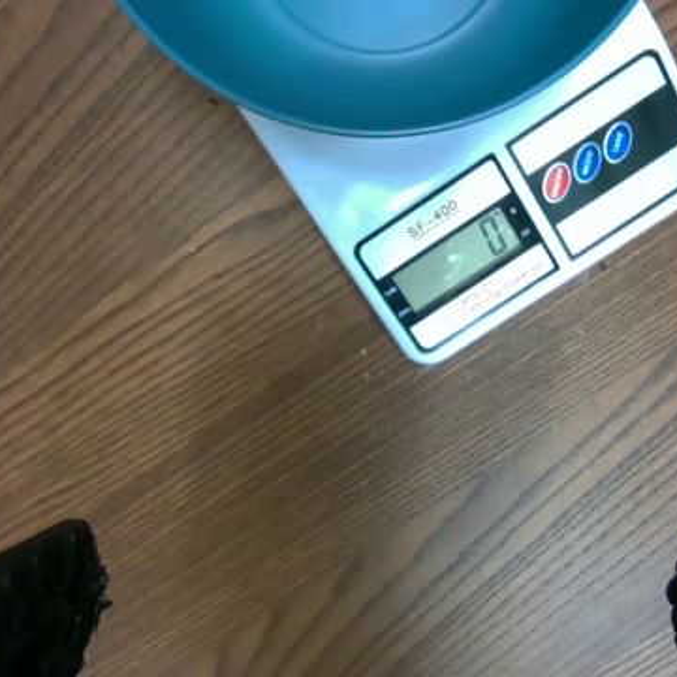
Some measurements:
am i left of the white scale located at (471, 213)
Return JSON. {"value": true}
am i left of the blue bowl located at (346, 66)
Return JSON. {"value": false}
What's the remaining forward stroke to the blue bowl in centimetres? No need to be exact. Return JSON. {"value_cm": 17}
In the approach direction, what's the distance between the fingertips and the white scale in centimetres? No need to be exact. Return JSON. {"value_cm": 17}
